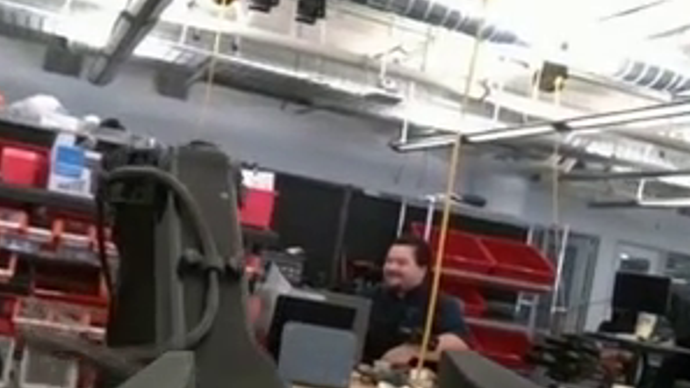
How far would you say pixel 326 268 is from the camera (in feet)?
15.828

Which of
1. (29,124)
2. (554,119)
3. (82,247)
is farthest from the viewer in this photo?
(554,119)

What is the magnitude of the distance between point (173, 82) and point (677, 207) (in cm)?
344.7

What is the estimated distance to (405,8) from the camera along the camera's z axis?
397.6cm

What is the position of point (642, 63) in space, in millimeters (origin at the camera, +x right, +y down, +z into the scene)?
(1687, -738, 4682)

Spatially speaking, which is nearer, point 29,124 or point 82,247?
point 82,247

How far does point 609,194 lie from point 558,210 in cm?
41.7

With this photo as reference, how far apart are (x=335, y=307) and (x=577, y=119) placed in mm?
3204

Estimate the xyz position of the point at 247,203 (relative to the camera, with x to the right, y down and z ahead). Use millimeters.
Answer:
(-317, 32, 2380)

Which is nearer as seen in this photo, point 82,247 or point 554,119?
point 82,247

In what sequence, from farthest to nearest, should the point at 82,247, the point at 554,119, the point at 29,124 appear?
the point at 554,119
the point at 29,124
the point at 82,247

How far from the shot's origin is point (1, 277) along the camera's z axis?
2.131 meters

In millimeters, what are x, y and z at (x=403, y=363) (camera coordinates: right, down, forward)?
(201, 618, 2740)

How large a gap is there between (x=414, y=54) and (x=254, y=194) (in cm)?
262.4

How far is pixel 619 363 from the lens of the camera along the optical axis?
3370 millimetres

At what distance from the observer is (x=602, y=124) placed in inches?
203.46

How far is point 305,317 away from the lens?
235.2 centimetres

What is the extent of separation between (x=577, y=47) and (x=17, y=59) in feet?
11.212

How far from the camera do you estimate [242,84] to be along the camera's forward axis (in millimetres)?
4828

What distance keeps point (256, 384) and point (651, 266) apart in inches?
213.87

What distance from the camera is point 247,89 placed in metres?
4.856

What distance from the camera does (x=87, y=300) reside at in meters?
2.223
